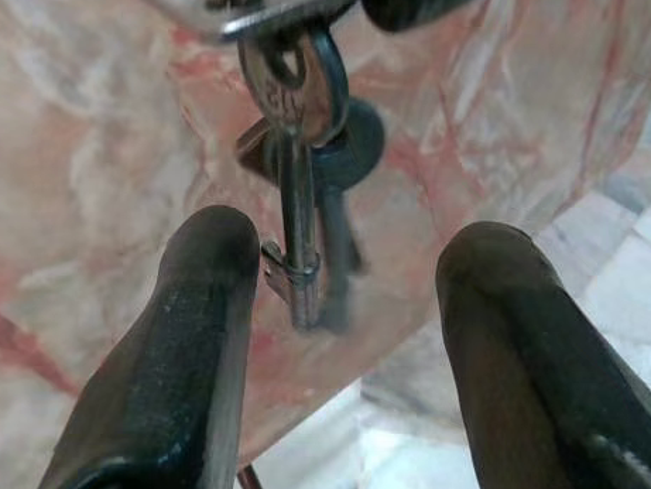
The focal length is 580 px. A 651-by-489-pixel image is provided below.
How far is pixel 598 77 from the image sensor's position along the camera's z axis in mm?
580

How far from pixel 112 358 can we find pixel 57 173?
0.756ft

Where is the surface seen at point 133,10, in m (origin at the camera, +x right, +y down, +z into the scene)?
(-0.085, -0.103, 0.245)

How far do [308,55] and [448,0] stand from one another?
0.060 ft

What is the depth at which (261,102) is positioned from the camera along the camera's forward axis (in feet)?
0.28

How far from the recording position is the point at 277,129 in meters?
0.09

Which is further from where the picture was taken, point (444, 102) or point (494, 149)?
point (494, 149)

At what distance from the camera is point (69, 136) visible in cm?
25.8

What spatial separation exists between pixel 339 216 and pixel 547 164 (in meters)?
0.56

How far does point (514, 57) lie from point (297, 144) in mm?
424

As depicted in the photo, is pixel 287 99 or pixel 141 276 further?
pixel 141 276

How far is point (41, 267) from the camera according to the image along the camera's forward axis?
28.9 centimetres

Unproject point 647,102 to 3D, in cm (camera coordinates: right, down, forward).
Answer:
(39.8, -17.6, 71.0)

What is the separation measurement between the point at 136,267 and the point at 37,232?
0.215 ft

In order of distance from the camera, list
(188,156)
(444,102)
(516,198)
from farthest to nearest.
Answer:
(516,198)
(444,102)
(188,156)

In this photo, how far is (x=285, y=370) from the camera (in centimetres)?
51.0

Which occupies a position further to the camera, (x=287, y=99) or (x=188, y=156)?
(x=188, y=156)

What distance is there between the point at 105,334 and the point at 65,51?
17.5 centimetres

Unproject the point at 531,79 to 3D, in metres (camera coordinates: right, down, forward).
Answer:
(0.179, -0.144, 0.498)

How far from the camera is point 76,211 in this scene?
11.15 inches

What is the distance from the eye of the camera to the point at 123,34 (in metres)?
0.25

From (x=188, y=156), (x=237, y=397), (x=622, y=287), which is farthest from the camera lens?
(x=622, y=287)

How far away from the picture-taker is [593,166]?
0.71m
